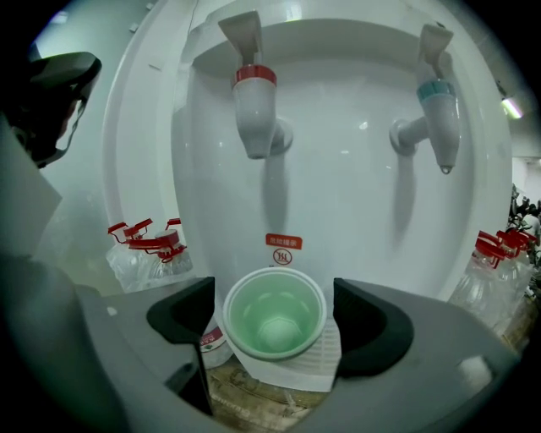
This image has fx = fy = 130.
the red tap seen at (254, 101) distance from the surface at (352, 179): 8.5 centimeters
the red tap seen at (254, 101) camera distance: 4.6 centimeters
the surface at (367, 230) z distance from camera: 9.1 centimeters
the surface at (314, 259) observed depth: 11.3 centimeters
